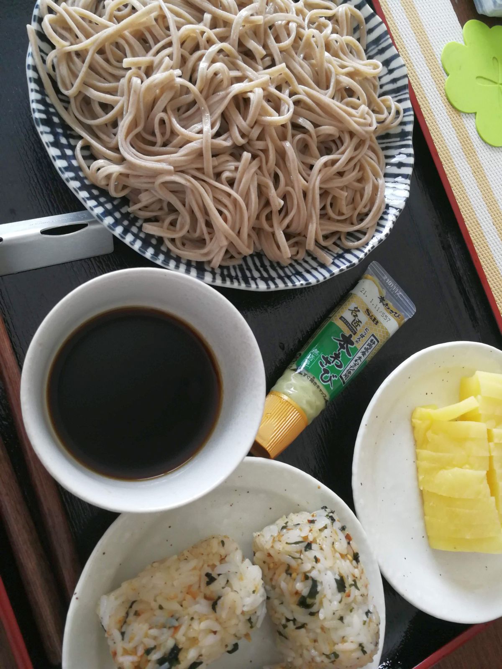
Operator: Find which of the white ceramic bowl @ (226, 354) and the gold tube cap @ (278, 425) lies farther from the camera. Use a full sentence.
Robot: Of the white ceramic bowl @ (226, 354) and the gold tube cap @ (278, 425), the more remote from the camera is the gold tube cap.
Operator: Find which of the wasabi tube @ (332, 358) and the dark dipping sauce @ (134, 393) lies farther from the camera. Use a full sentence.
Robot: Of the wasabi tube @ (332, 358) and the dark dipping sauce @ (134, 393), the more remote from the camera is the wasabi tube.
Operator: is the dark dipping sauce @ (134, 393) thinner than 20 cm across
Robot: Yes.
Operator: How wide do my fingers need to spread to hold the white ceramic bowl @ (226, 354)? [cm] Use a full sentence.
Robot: In reality, the white ceramic bowl @ (226, 354) is 11.0 cm wide.
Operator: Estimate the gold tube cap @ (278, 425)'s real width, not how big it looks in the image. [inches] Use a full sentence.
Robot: From the image, the width of the gold tube cap @ (278, 425) is estimated at 0.9 in.
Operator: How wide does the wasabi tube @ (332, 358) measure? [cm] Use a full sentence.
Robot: The true width of the wasabi tube @ (332, 358) is 3.4 cm.
